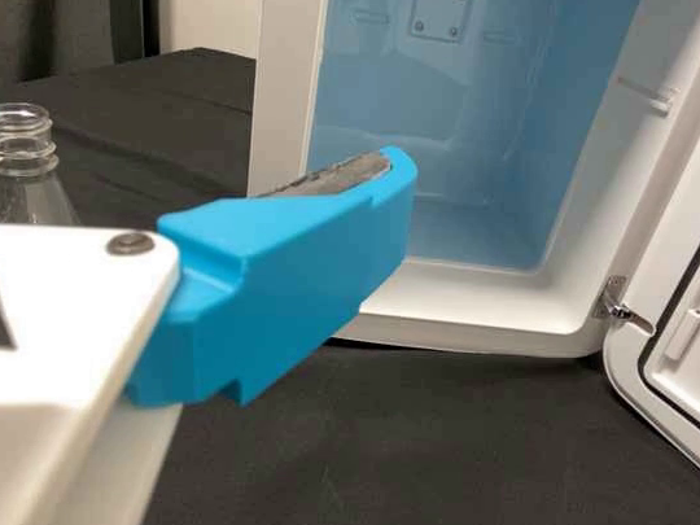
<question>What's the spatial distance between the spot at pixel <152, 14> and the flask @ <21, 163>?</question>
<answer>about 86.5 centimetres</answer>
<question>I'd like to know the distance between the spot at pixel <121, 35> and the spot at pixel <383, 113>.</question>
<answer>about 72.6 centimetres</answer>
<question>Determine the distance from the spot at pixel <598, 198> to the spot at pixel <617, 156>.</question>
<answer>about 3.3 centimetres</answer>
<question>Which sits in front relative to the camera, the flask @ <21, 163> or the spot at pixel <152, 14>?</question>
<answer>the flask @ <21, 163></answer>
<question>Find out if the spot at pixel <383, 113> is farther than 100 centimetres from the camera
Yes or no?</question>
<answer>no</answer>
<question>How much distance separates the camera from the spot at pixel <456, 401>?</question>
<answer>about 37.4 centimetres</answer>
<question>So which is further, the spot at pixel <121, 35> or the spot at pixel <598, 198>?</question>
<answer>the spot at pixel <121, 35></answer>
